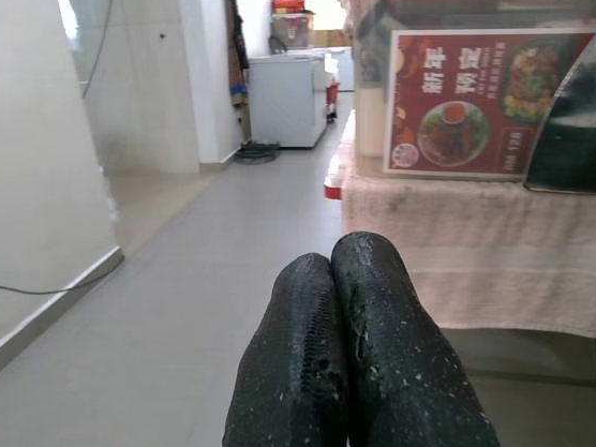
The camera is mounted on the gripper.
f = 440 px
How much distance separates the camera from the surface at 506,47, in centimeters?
around 53.8 cm

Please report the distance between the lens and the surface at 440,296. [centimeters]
around 66.7 cm

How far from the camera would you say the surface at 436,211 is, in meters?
around 0.620 m

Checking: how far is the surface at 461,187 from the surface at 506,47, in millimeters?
around 185 mm

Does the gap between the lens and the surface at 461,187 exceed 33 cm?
yes

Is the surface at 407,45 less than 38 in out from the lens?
yes

